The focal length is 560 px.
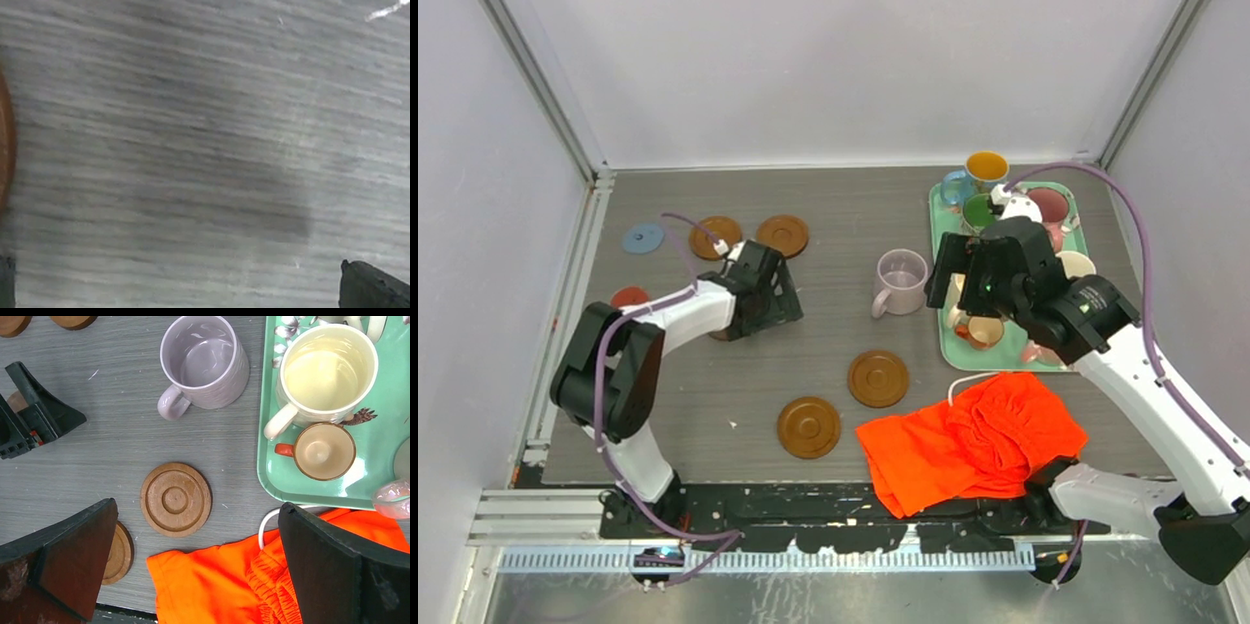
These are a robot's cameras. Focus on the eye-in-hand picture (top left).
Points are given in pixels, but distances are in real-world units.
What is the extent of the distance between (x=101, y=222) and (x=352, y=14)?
8.6 centimetres

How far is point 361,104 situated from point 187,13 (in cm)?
5.5

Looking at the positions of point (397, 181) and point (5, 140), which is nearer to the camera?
point (5, 140)

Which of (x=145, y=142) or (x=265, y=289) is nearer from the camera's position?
(x=145, y=142)

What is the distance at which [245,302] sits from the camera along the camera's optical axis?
0.547 ft

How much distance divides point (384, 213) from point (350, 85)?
0.138 feet

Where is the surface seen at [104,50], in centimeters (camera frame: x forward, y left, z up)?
(13.7, 2.5, 2.5)

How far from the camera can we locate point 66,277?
151 millimetres

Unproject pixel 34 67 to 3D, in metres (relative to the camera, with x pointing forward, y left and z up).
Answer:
(0.134, 0.041, 0.021)

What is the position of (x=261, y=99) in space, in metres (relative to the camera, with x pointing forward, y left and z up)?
(0.150, -0.015, 0.014)

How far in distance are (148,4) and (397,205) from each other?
3.71 inches

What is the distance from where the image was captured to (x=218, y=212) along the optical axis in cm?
15.6

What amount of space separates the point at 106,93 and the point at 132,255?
4.6cm

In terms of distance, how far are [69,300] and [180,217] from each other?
4.0 centimetres

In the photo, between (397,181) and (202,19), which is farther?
(397,181)

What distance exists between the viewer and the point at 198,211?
155mm

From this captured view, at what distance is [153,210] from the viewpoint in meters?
0.15

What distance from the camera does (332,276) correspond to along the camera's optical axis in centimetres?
17.1

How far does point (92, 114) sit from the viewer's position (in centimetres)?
14.1

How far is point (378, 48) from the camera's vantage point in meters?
0.15

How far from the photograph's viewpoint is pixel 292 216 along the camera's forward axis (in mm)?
162
